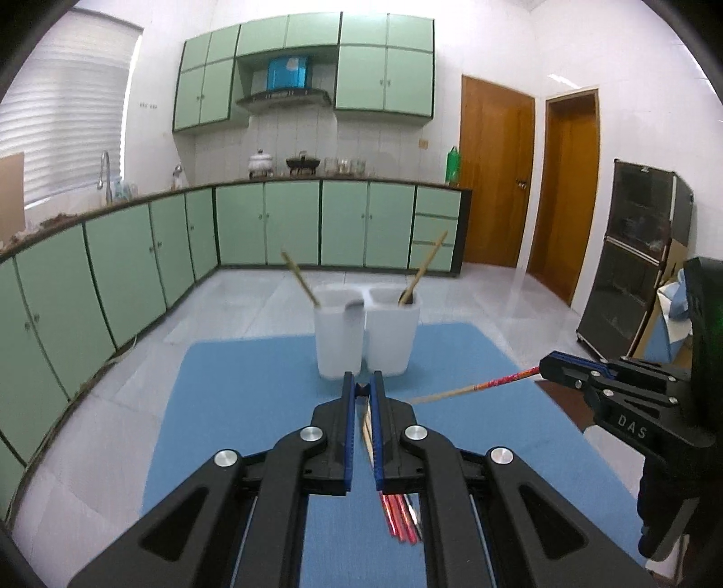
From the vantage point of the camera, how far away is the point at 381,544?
189 millimetres

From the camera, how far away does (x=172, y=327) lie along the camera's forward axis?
1.369m

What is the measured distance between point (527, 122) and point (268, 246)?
113.24 inches

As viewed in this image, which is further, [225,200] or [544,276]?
[544,276]

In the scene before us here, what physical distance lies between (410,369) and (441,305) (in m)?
1.462

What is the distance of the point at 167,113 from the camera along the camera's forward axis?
154.1 cm

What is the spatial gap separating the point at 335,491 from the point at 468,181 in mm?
2841

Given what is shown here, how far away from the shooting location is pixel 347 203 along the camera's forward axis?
2012 mm

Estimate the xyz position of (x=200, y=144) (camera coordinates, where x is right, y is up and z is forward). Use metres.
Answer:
(-1.660, 1.691, 2.143)

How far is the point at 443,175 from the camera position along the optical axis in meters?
2.354

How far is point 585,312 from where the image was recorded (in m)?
1.329

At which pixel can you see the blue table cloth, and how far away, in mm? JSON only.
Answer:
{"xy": [235, 407], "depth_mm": 334}

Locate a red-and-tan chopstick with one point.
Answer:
[470,388]

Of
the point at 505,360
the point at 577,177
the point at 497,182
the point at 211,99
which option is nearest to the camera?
the point at 505,360

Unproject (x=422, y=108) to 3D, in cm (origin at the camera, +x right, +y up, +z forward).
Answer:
(48.1, 155.1, 171.8)

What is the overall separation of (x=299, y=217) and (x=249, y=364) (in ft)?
6.064

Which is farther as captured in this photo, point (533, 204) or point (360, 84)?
point (533, 204)

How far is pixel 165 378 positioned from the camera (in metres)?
1.003

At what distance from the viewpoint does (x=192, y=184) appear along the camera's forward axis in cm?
228.3
